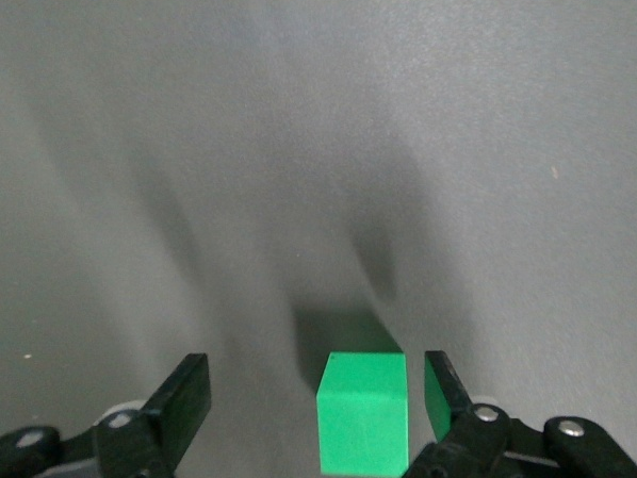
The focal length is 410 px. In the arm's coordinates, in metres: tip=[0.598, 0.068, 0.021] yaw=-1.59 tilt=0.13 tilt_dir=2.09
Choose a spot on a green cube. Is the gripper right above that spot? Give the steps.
Green cube: pixel (363, 412)
Where the gripper would land: (318, 383)
Offset right in the picture: about 0.018 m
Offset up in the picture: about -0.007 m
Picture right, in the arm's axes = (cos(yaw), sin(yaw)) = (cos(-1.59), sin(-1.59)) = (-0.019, -1.000)
Picture up, in the arm's axes = (-sin(yaw), cos(yaw)) = (1.000, -0.019)
Move = offset right * picture right + offset up * picture up = 0.018 * (-0.019, -1.000) + (-0.007) * (1.000, -0.019) = (-0.007, -0.018) m
Target = tip + move = (0.598, 0.068) + (-0.007, -0.018) = (0.591, 0.050) m
Length of the move = sqrt((-0.007)^2 + (-0.018)^2) = 0.019 m
Lined up (within 0.02 m)? 0.019 < 0.02, so yes
